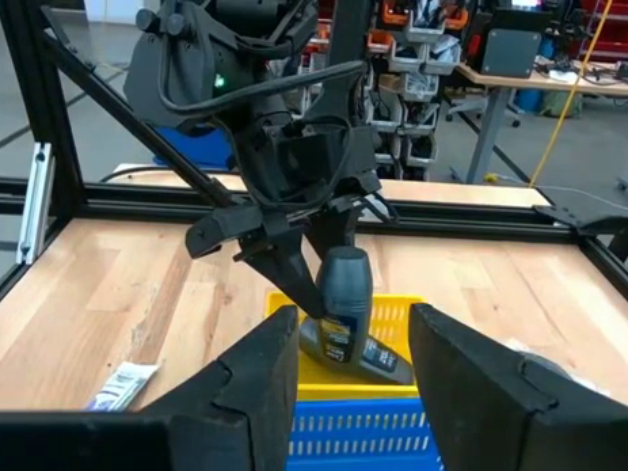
Should the robot shift its gripper right or left to make more space between the gripper and the blue bin seen at (x=364, y=447)?
Answer: left
Tell me the move, in the camera's own directions (left/right, up/down, forward/back), that brings the blue bin seen at (x=364, y=447) to where the yellow bin seen at (x=387, y=307) is. Measure in mm. Use signs: + is left and down and forward.
Answer: (-33, -95, 88)
